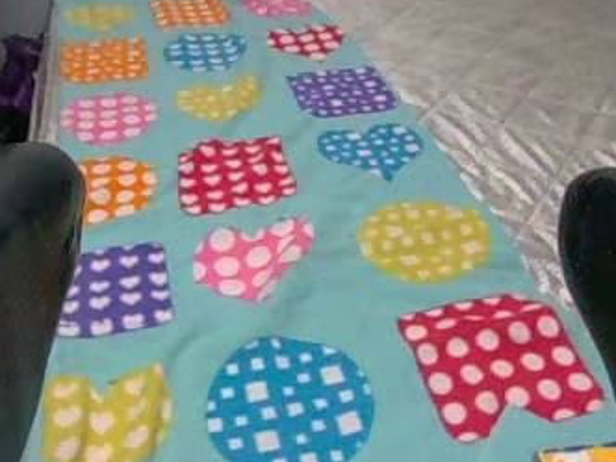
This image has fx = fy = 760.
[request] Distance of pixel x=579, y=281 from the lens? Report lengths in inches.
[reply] 3.9in.
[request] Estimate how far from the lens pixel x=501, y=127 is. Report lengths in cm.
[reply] 91.8cm.
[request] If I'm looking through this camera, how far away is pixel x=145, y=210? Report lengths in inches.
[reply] 30.2in.
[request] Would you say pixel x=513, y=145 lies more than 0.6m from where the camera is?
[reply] Yes.
